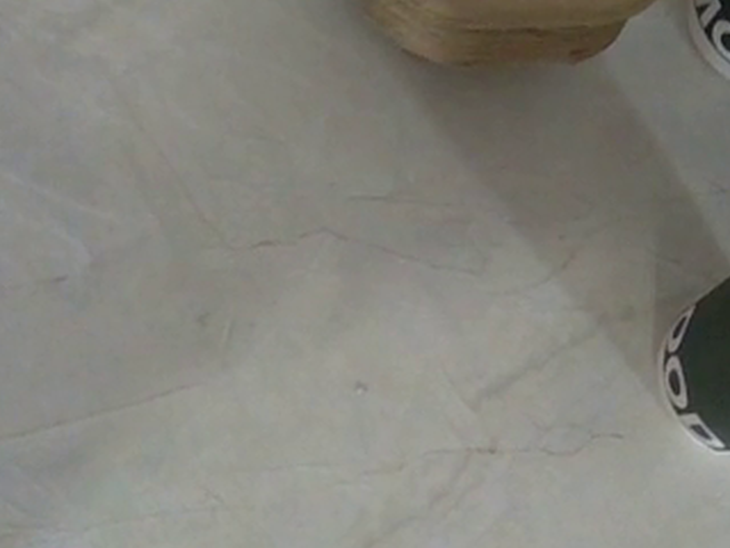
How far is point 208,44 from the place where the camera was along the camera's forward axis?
35.3 centimetres

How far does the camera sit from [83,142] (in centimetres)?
33.9

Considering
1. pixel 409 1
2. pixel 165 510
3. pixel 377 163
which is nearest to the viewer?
pixel 409 1

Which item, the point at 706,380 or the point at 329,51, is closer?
the point at 706,380

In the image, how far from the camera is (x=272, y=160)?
0.345 metres

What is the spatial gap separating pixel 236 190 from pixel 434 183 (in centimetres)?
7.4

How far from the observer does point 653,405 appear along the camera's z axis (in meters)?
0.339

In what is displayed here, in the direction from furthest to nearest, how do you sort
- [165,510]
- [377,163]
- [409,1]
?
[377,163]
[165,510]
[409,1]

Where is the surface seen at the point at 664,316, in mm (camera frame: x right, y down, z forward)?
(120, 17, 348)

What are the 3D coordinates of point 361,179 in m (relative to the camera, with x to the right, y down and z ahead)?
(0.000, -0.035, 0.347)

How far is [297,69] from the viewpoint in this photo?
35.5cm

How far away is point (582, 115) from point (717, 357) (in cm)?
12.8

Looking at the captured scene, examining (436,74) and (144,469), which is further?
(436,74)

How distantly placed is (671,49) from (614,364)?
0.139 meters

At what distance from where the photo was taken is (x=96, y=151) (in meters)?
0.339

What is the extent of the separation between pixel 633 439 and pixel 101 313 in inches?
7.92

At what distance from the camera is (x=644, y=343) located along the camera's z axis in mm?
344

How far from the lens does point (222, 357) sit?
0.326 metres

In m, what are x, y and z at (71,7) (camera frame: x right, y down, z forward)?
(-0.105, -0.096, 0.351)

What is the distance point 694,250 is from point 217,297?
0.189 meters

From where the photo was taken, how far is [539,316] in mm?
342

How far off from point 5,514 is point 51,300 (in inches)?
2.91

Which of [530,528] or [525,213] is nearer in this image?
[530,528]
